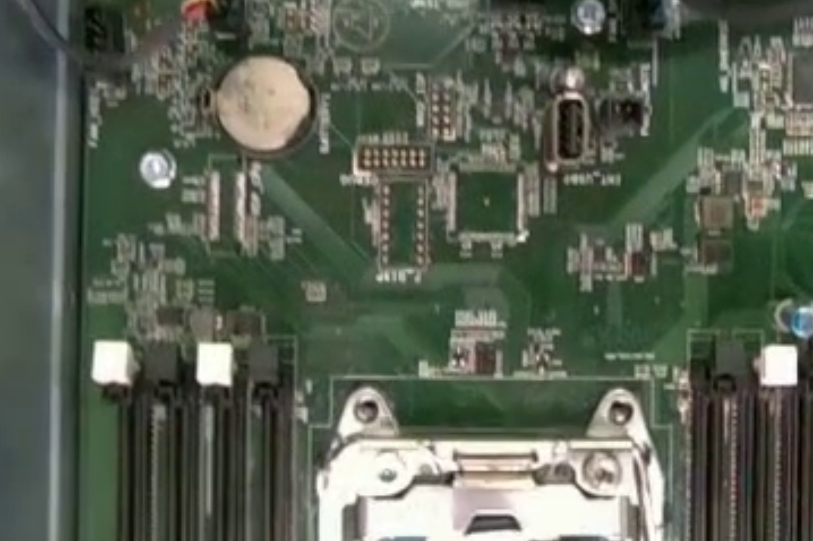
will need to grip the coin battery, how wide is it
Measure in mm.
~22 millimeters.
